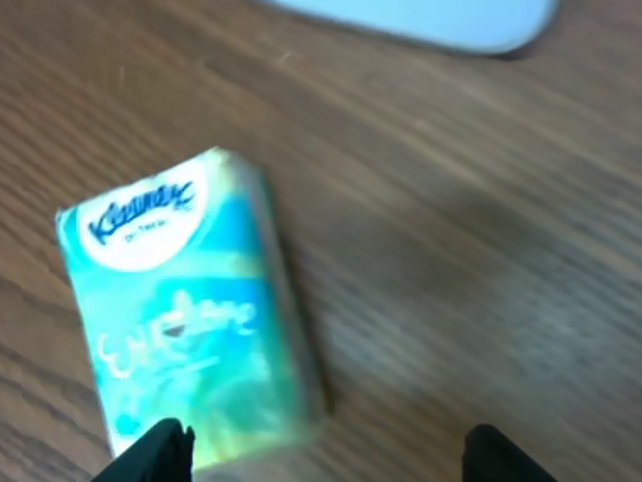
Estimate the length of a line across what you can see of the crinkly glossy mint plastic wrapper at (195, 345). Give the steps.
Actual span: about 7.2 cm
Edge pixels: (150, 179), (227, 461)
Apparent span = sqrt((227 - 150)^2 + (461 - 179)^2) = 292 px
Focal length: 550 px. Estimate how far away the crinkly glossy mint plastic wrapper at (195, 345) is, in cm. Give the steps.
Depth = focal length * actual span / apparent span = 550 * 7.2 / 292 = 13.6 cm
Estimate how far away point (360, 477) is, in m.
0.14
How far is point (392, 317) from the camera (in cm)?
14.8
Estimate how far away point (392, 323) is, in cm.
14.8
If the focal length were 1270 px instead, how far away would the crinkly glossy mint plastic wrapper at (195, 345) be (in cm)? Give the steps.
Depth = focal length * actual span / apparent span = 1270 * 7.2 / 292 = 31.3 cm
